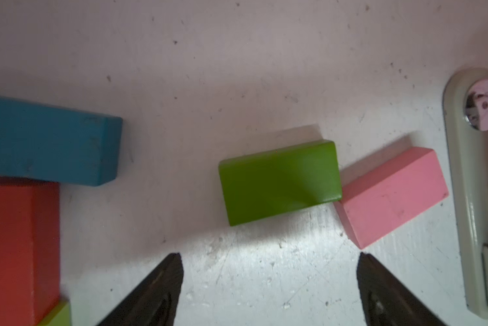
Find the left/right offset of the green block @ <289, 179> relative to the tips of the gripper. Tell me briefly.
It comes to 1.1cm to the right.
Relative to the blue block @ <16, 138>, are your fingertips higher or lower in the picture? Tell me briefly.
The fingertips are lower in the picture.
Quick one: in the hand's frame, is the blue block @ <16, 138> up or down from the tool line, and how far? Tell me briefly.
The gripper should go 4.8cm up.
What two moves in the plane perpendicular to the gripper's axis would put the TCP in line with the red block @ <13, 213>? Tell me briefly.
Move the gripper 10.9cm to the left and 2.1cm up.
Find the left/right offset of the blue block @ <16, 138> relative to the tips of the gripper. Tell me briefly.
It comes to 10.5cm to the left.
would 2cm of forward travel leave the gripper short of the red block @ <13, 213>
No
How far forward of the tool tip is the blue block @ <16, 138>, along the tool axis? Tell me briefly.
Close to 2.0cm.
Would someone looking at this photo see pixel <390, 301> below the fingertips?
Yes.
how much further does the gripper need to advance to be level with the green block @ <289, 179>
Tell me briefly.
Something like 2.5cm.
